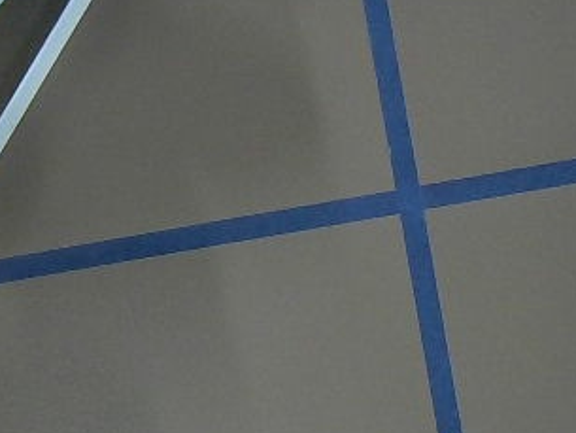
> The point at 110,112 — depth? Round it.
about 0.37 m
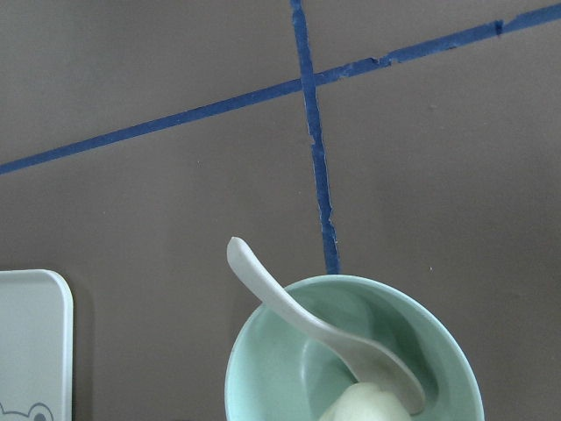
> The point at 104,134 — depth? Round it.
about 0.37 m
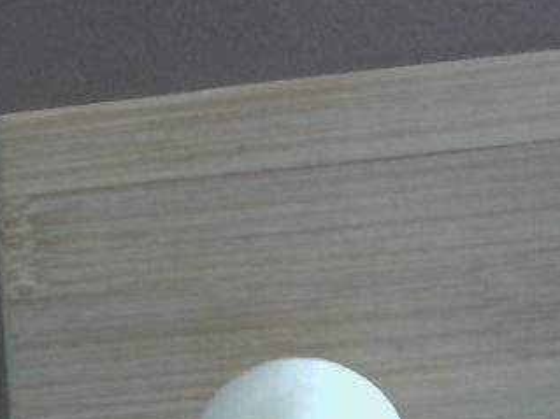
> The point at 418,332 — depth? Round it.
about 0.18 m
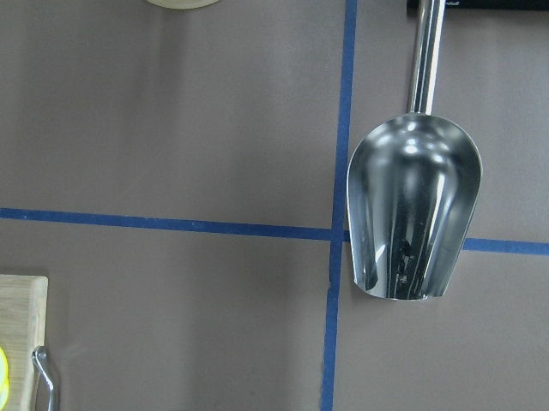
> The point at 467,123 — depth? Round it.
about 0.33 m
